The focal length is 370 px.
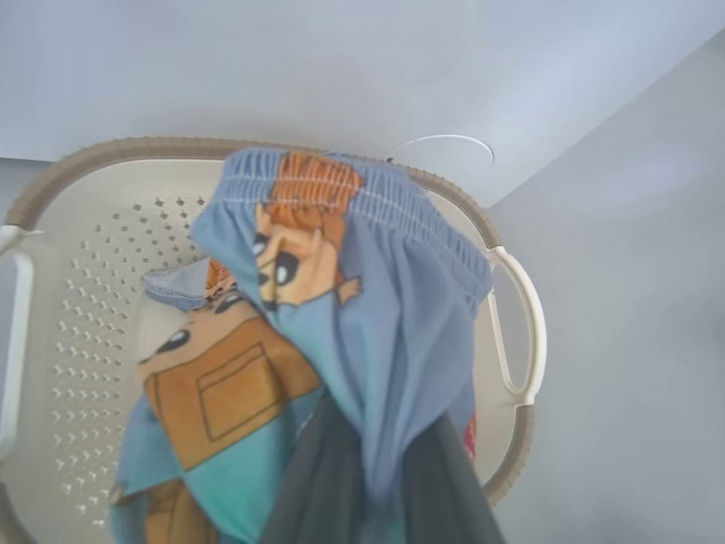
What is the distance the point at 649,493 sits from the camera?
0.408 metres

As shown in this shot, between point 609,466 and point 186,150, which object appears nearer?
point 186,150

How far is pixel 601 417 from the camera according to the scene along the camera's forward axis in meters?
0.415

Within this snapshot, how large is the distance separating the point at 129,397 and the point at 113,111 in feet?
0.642

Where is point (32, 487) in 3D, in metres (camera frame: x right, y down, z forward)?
(-0.152, 0.099, 0.175)

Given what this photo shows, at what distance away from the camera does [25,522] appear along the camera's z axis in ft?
0.525

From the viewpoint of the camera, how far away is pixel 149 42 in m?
0.194

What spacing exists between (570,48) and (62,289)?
0.327 m

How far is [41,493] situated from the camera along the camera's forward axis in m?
0.178

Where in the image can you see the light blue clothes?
[370,316]

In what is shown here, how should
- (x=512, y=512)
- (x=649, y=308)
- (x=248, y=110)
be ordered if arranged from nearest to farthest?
(x=248, y=110) < (x=512, y=512) < (x=649, y=308)

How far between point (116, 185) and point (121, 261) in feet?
0.217

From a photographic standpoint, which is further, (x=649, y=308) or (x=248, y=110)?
(x=649, y=308)

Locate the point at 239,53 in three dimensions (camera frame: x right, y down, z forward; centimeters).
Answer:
(-6.8, -12.0, 20.4)

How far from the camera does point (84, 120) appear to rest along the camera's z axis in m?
0.246

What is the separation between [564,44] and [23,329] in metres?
0.327

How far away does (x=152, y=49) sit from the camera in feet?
0.650

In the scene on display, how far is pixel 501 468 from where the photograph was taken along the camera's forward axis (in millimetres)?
211
